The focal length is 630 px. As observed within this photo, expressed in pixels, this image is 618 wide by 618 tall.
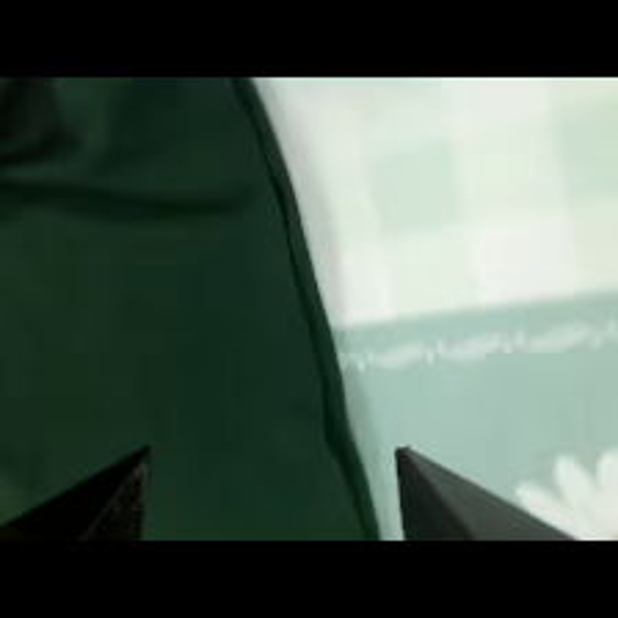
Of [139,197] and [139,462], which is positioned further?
[139,197]

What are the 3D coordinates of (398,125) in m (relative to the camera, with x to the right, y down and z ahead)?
(0.061, -0.102, 0.297)

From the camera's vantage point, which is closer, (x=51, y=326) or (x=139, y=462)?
(x=139, y=462)

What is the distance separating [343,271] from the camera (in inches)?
12.88

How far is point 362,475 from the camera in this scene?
1.147 ft

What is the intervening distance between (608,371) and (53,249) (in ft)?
0.961

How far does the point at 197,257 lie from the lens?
346mm

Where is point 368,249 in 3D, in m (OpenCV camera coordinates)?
(0.050, -0.047, 0.318)

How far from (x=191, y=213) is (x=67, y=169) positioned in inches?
3.01

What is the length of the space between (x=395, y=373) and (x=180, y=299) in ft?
0.406

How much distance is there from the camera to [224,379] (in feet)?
1.151

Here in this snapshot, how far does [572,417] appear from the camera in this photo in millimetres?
291

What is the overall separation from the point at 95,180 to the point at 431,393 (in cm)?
21.5

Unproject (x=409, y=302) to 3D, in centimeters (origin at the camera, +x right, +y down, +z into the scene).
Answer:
(7.0, -2.1, 31.4)

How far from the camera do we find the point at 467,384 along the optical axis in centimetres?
31.0

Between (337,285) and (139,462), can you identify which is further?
(337,285)

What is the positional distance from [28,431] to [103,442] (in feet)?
0.152

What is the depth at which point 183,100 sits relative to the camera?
336 millimetres

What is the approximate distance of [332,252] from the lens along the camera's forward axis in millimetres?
327

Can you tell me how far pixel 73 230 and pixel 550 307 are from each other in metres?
0.254

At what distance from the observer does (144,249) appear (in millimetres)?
352
